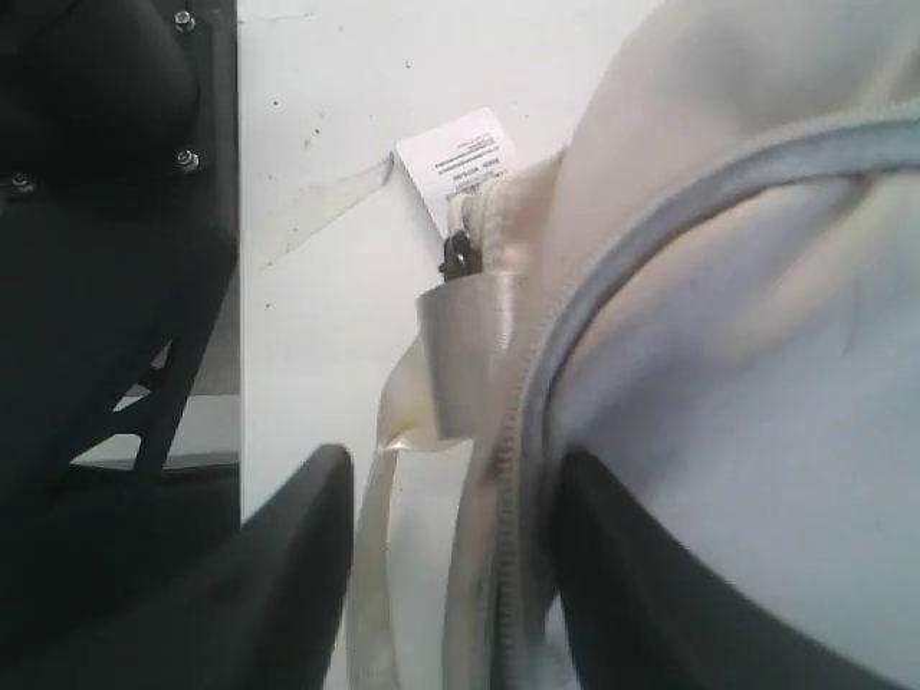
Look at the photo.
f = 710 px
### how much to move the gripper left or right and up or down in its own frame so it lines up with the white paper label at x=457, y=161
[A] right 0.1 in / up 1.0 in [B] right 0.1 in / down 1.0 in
A

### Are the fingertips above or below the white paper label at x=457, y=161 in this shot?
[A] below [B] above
A

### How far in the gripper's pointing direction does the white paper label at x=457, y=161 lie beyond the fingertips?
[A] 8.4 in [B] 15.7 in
A

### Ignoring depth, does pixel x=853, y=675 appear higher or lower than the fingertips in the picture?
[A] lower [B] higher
A

